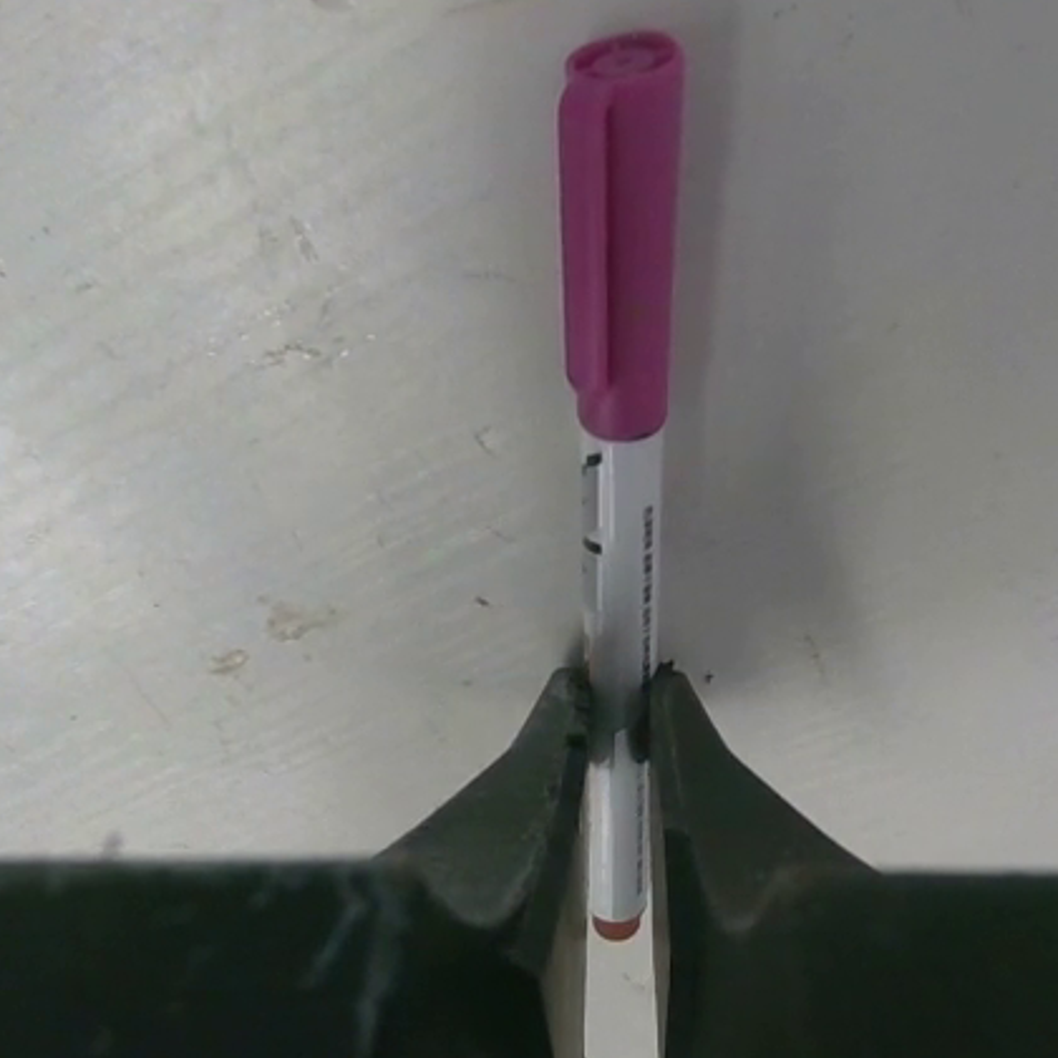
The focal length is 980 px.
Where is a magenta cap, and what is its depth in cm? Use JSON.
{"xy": [620, 94], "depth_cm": 9.5}
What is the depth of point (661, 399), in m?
0.117
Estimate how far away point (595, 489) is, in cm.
12.3
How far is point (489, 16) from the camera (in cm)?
9.8
